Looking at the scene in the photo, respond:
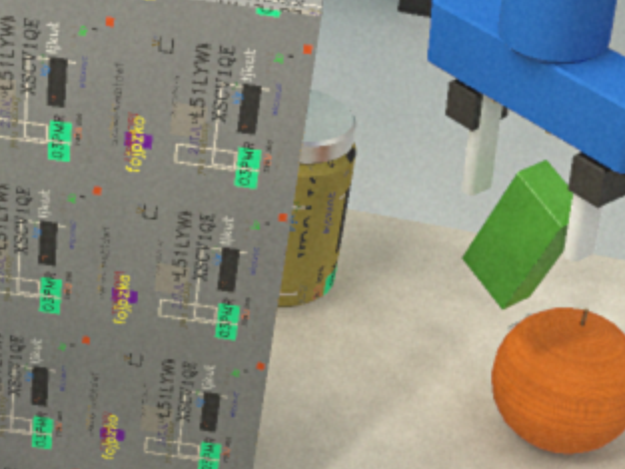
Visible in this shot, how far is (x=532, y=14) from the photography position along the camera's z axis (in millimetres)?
740

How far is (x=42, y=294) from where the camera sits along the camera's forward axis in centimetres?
77.5

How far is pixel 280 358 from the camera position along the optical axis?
984mm

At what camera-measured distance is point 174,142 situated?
2.390ft

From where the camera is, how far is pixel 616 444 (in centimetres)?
96.0
